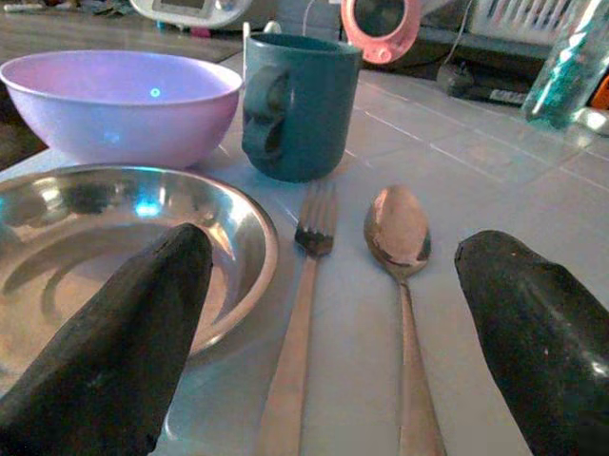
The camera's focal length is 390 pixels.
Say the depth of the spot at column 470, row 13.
It's roughly 62.8 cm from the lens.
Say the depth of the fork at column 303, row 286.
It's roughly 19.0 cm from the lens.
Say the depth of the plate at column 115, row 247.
It's roughly 19.3 cm from the lens.
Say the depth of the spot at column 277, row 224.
It's roughly 23.1 cm from the lens.
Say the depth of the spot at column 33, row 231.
It's roughly 18.2 cm from the lens.
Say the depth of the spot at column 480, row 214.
It's roughly 28.3 cm from the lens.
